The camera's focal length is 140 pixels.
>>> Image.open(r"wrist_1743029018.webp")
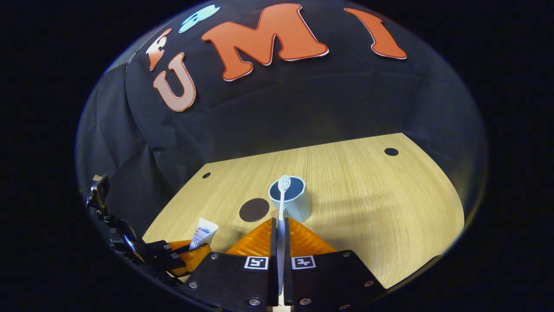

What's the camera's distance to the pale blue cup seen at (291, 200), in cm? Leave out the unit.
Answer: 20.8
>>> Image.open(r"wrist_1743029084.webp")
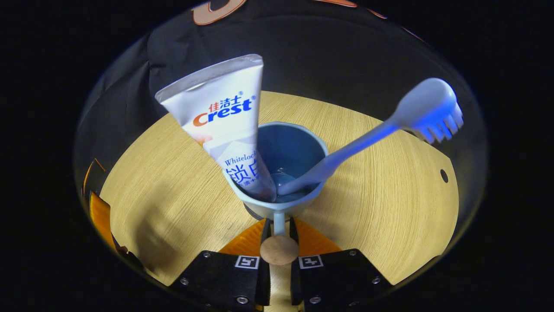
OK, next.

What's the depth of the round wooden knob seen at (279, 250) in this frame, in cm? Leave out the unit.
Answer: 6.9
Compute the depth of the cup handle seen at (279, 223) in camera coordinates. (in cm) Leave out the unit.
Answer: 9.1
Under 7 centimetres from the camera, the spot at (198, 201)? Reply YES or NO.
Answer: NO
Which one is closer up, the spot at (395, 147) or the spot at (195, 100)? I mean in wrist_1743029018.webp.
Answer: spot at (395, 147)
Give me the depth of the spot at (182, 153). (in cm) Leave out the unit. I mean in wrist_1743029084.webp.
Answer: 24.6
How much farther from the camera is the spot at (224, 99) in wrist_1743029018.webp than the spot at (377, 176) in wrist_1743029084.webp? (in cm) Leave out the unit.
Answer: 24.6
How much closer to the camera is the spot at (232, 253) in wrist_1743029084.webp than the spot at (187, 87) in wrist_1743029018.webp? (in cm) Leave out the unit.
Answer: 32.4
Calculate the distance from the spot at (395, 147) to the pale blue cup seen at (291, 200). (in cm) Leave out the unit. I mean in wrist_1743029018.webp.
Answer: 44.0
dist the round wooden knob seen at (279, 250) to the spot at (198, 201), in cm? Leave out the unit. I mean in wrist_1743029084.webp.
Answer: 17.1
